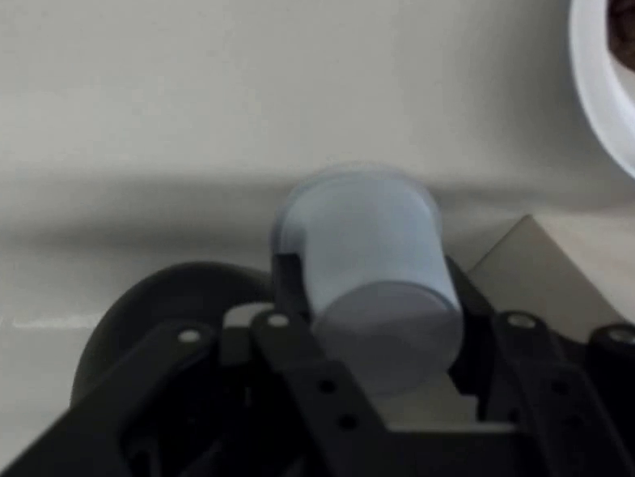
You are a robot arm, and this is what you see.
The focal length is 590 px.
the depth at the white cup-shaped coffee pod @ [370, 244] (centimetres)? ~15.1 centimetres
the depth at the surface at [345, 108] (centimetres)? ~19.8 centimetres
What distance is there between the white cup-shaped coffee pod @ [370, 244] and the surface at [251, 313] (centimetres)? ~3.4 centimetres
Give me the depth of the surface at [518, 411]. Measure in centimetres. ~10.2 centimetres
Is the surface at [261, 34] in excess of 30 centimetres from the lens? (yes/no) no
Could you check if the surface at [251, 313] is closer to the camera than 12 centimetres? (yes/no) no
